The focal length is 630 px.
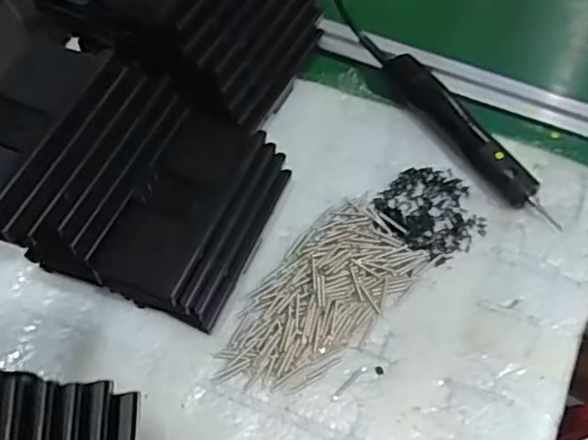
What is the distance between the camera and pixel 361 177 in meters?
0.62

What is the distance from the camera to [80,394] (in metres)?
0.34

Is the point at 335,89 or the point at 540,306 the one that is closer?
the point at 540,306

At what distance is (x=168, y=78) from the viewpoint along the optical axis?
0.59 meters

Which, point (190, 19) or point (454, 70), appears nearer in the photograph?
point (190, 19)

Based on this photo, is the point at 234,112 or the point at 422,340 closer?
the point at 422,340

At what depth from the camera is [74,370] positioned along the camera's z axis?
1.828ft

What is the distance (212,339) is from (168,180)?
144 mm

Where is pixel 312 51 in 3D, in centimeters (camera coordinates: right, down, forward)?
(2.2, -18.2, 69.3)

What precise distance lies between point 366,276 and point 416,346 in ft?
0.25

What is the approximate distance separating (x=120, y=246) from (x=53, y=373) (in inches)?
4.95

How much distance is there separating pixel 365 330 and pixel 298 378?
71 millimetres

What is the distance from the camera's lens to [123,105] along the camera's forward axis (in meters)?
0.56

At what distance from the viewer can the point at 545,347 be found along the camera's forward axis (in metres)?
0.51

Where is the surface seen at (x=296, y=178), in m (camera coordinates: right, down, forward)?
(0.004, -0.041, 0.630)

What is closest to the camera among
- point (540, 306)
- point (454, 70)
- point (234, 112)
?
point (540, 306)

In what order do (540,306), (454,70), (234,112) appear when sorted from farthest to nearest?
(454,70) > (234,112) > (540,306)

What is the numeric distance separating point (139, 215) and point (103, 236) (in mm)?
34

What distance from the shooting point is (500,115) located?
645 millimetres

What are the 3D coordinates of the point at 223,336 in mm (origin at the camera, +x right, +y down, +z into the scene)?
(-60, 102, 554)

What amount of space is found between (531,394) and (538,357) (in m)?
0.03

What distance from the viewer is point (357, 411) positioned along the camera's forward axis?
51.2cm

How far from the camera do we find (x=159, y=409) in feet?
1.75
